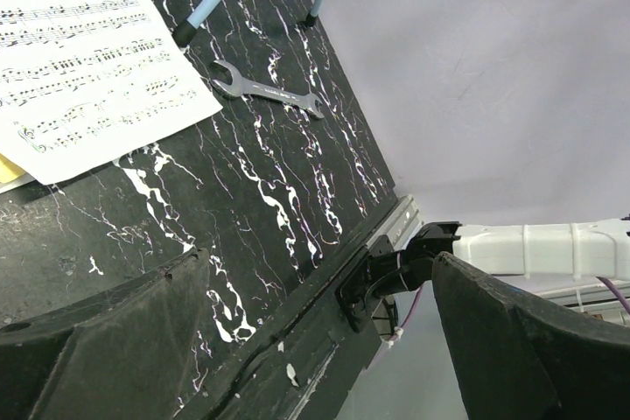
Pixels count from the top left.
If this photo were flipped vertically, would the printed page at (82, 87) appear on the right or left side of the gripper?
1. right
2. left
2.
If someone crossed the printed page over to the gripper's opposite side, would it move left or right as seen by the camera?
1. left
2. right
2.
